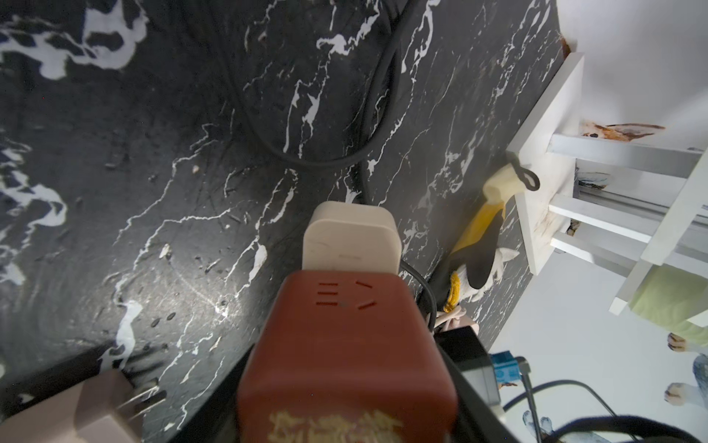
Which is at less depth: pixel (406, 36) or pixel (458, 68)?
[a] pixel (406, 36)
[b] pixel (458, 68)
[a] pixel (406, 36)

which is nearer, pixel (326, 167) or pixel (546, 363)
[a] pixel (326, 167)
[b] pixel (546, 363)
[a] pixel (326, 167)

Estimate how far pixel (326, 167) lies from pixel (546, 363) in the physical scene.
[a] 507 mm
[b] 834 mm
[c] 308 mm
[b] 834 mm

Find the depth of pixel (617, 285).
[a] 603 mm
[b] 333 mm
[a] 603 mm

